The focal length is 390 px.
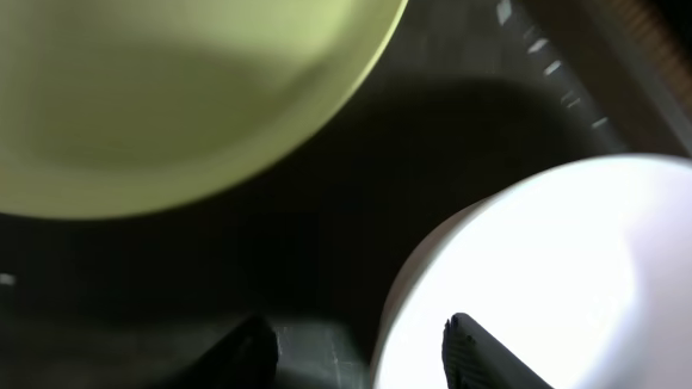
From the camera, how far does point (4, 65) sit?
0.11 metres

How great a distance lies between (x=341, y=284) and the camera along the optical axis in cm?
12.7

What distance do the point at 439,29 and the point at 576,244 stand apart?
0.273ft

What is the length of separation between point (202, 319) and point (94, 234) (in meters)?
0.04

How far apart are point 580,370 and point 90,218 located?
16.9cm

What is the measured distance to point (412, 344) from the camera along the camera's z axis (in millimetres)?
124

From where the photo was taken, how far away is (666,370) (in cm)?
12.3

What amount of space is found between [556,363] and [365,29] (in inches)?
5.04

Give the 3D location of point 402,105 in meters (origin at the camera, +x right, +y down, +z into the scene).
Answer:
(0.018, -0.029, 0.126)

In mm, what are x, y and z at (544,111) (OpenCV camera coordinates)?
(68, -28, 130)

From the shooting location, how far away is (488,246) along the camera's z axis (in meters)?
0.12

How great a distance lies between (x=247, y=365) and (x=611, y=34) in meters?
0.15

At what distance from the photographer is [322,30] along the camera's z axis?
119 mm

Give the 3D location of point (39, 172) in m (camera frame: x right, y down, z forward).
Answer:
(-0.089, -0.006, 0.114)

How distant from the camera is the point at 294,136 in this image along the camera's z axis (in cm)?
12.0

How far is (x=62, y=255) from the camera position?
11.8 cm

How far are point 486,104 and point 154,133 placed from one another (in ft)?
0.35

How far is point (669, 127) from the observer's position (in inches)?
5.30
